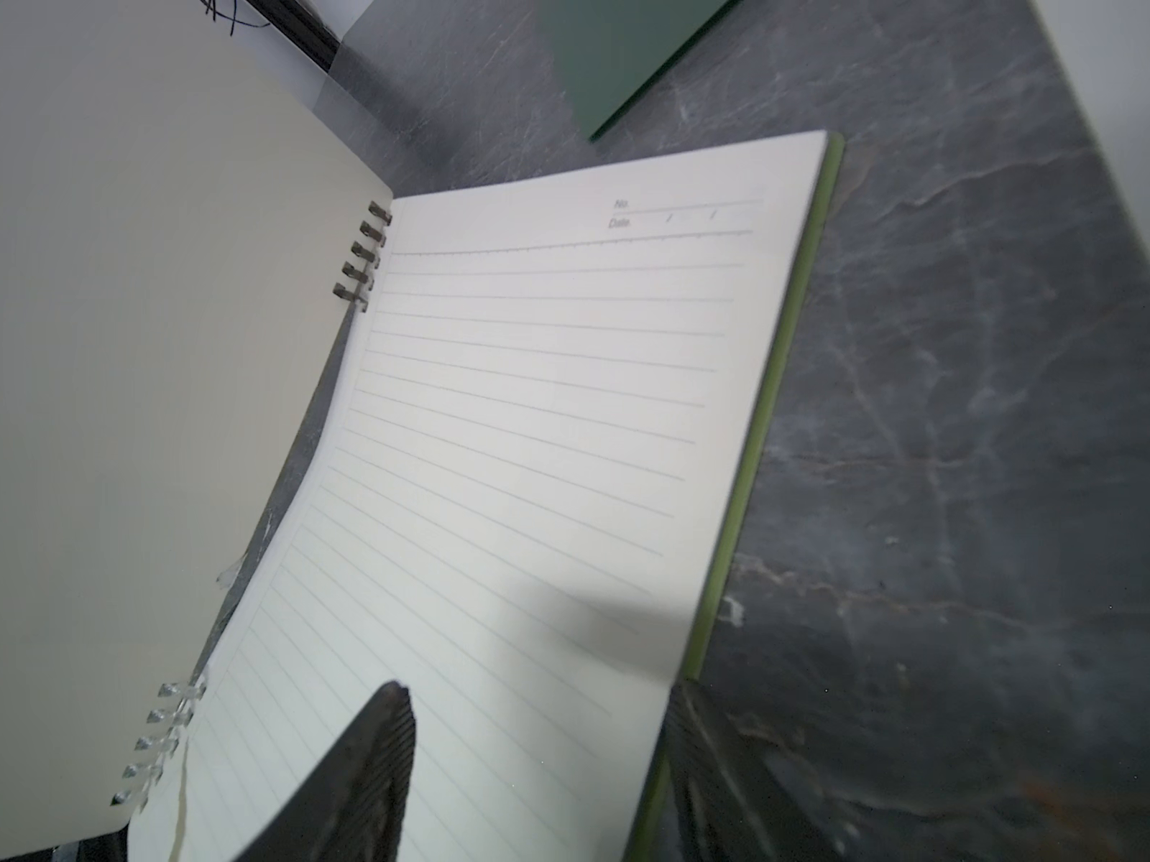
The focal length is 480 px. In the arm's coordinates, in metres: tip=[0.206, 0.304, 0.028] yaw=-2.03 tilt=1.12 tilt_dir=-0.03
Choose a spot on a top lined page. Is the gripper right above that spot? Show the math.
Top lined page: at (490, 552)
Where the gripper would land: (601, 706)
Gap right in the picture ≈ -0.034 m
Gap up in the picture ≈ 0.037 m
Picture right, in the arm's axes = (cos(yaw), sin(yaw)) = (cos(-2.03), sin(-2.03)) = (-0.443, -0.896)
Picture up, in the arm's axes = (-sin(yaw), cos(yaw)) = (0.896, -0.443)
Move = gap right * picture right + gap up * picture up = -0.034 * (-0.443, -0.896) + 0.037 * (0.896, -0.443) = (0.048, 0.014) m
Target = tip + move = (0.206, 0.304) + (0.048, 0.014) = (0.254, 0.318) m
Distance to move = sqrt(0.048^2 + 0.014^2) = 0.050 m
Lined up (within 0.02 m)? 0.050 >= 0.02, so no
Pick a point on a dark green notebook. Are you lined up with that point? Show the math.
Dark green notebook: at (614, 40)
Where the gripper would land: (601, 706)
Gap right in the picture ≈ 0.026 m
Gap up in the picture ≈ 0.215 m
Picture right, in the arm's axes = (cos(yaw), sin(yaw)) = (cos(-2.03), sin(-2.03)) = (-0.443, -0.896)
Picture up, in the arm's axes = (-sin(yaw), cos(yaw)) = (0.896, -0.443)
Move = gap right * picture right + gap up * picture up = 0.026 * (-0.443, -0.896) + 0.215 * (0.896, -0.443) = (0.181, -0.119) m
Target = tip + move = (0.206, 0.304) + (0.181, -0.119) = (0.387, 0.185) m
Distance to move = sqrt(0.181^2 + (-0.119)^2) = 0.217 m
Lined up (within 0.02 m)? 0.217 >= 0.02, so no
